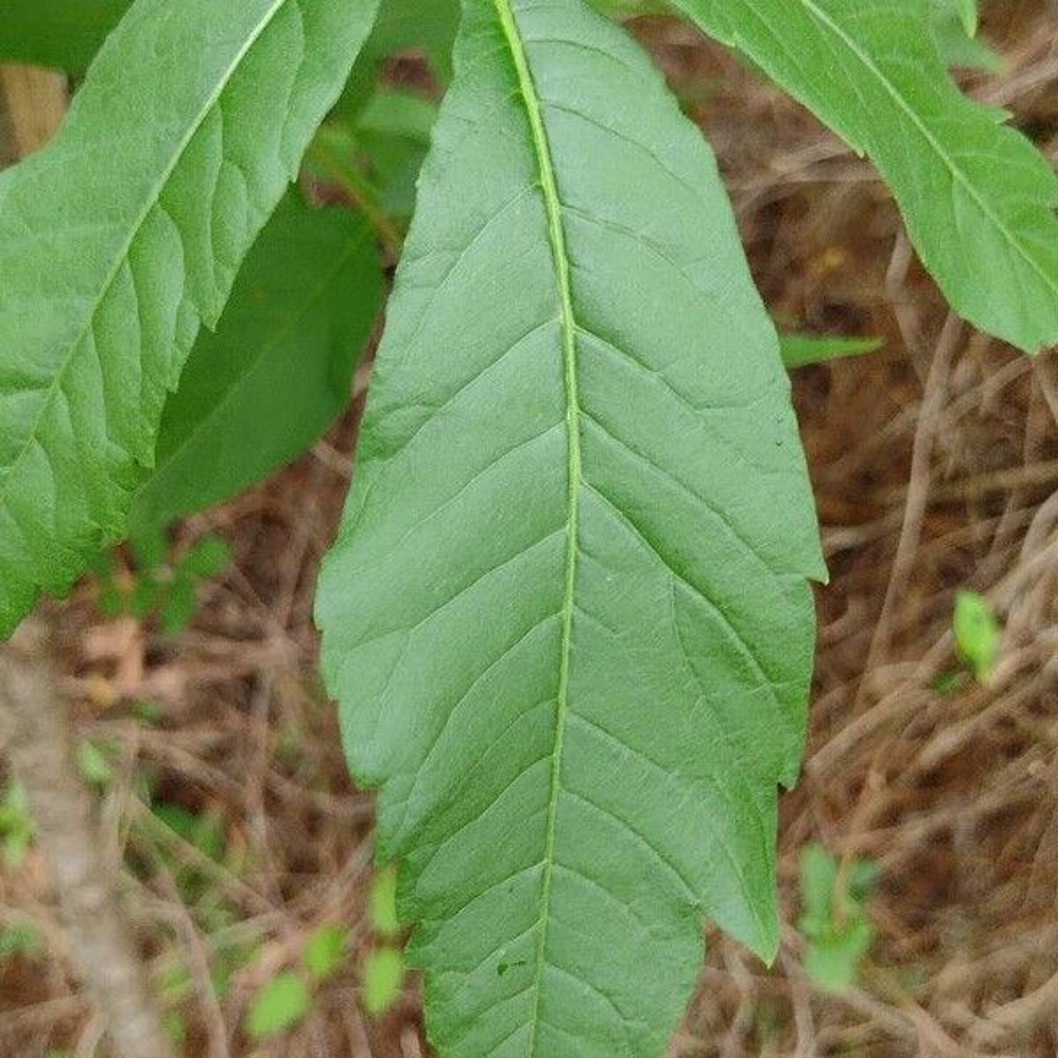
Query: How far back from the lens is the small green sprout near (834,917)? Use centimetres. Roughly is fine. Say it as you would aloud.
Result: sixty-one centimetres
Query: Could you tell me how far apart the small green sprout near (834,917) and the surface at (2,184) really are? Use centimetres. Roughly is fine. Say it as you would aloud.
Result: thirty-eight centimetres
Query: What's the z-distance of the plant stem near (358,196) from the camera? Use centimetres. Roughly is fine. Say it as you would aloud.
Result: forty-three centimetres
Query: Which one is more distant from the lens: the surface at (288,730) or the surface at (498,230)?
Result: the surface at (288,730)
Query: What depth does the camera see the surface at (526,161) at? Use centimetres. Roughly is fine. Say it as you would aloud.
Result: thirty-two centimetres
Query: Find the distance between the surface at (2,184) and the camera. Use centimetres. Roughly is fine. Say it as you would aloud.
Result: thirty-three centimetres
